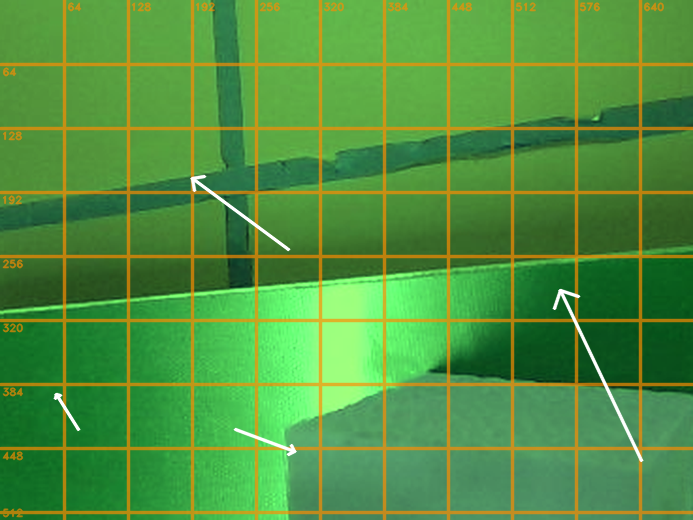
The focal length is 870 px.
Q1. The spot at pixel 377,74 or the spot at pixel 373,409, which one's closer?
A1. The spot at pixel 373,409

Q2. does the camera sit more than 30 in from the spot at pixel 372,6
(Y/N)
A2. N

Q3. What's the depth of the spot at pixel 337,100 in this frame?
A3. About 11.6 in

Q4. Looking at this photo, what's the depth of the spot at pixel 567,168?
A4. About 10.1 in

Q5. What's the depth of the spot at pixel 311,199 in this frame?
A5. About 11.7 in

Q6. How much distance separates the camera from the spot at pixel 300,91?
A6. About 11.8 in

